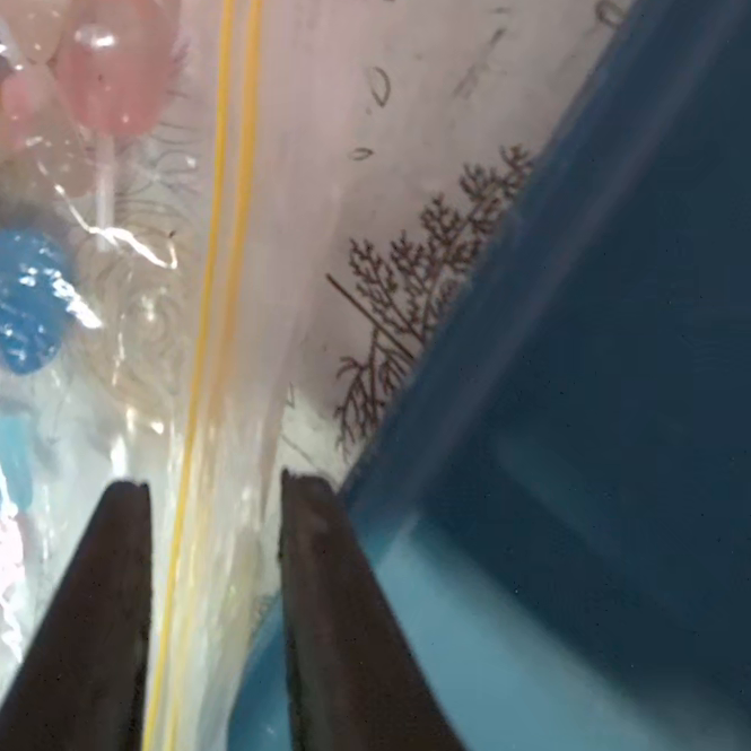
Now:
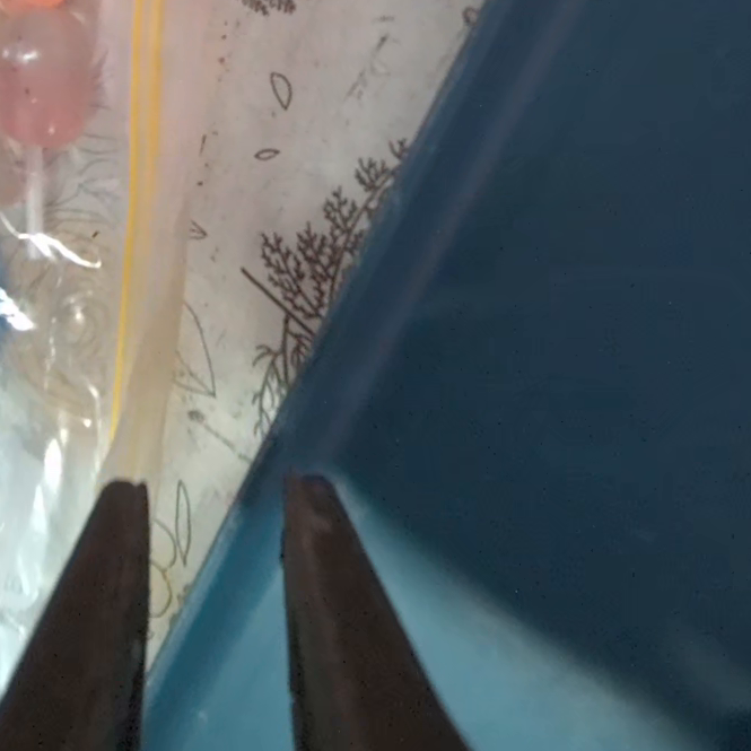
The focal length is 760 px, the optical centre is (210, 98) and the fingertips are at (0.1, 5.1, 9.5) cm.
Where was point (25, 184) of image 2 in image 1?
[96, 175]
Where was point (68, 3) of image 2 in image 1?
out of view
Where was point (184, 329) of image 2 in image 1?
[270, 335]
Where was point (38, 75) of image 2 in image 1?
[113, 61]
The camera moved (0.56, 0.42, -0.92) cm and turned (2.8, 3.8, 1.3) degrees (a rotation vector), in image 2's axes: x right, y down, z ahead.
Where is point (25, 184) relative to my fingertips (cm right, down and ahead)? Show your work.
Match in image 1: (96, 175)
Lens distortion: small
Without the rotation = (96, 175) rotated by (-2.8, -3.8, -1.3) degrees = (45, 217)
Shift in y = 217 − 184 = 33 px
Pixels from centre = 217 − 98 = 119 px
Depth = (focal length × move down − pixels from centre × move ahead) / shift = (760 × 0.42 − 119 × (-0.92)) / 33 = (319.2 − (-109.48)) / 33 = 428.68 / 33 = 13.0 cm
Right of the camera = (x − centre x) × depth / focal length = (25 − 210) × 13.0 / 760 = -3.2 cm
Down from the camera = (y − centre y) × depth / focal length = (184 − 98) × 13.0 / 760 = 1.5 cm
From the fingertips = (right, down, depth) − fingertips = (-3.2, 1.5, 13.0) − (0.1, 5.1, 9.5) = (-3.3, -3.6, 3.5) cm
Between the fingers? no
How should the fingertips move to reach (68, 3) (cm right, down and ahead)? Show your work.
Match in image 1: out of view, so can't triangulate
Depth by eye ≈ 12.0 cm
Right of the camera = (x − centre x) × depth / focal length = (68 − 210) × 12.0 / 760 = -2.2 cm
Down from the camera = (y − centre y) × depth / focal length = (3 − 98) × 12.0 / 760 = -1.5 cm
From the fingertips = (right, down, depth) − fingertips = (-2.2, -1.5, 12.0) − (0.1, 5.1, 9.5) = (-2.3, -6.6, 2.5) cm
Between the fingers? no
